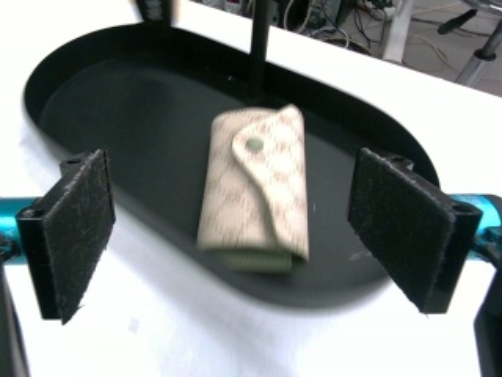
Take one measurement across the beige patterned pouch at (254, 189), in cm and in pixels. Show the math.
Real span: about 5.6 cm
Edges: (205, 191), (304, 187)
Span in pixels = sqrt((304 - 205)^2 + (191 - 187)^2) = 99 px
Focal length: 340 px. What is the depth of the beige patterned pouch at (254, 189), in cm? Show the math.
Distance from the camera = focal length * real span / span in pixels = 340 * 5.6 / 99 = 19.2 cm
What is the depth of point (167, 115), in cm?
27.3
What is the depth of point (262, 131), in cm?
21.0
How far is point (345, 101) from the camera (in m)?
0.238
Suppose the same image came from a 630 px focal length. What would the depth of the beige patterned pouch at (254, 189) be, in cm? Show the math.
Distance from the camera = focal length * real span / span in pixels = 630 * 5.6 / 99 = 35.6 cm
